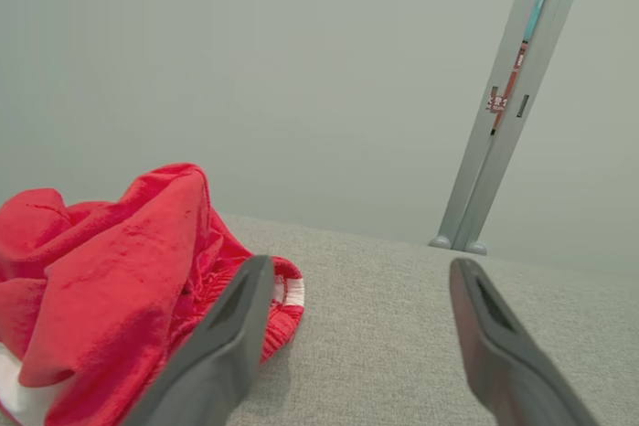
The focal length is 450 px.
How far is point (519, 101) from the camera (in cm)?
67.3
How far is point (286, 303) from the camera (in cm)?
31.1
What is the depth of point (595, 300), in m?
0.43
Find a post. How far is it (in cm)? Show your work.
Pixel: (492, 154)
Edges: (486, 80), (535, 97)
Size in the image = √((535 - 486)² + (97 - 80)²) = 52 px
Actual size ≈ 8.0 cm
Distance from the camera = focal length · actual size / size in the image = 450 · 8.0 / 52 = 69.2 cm
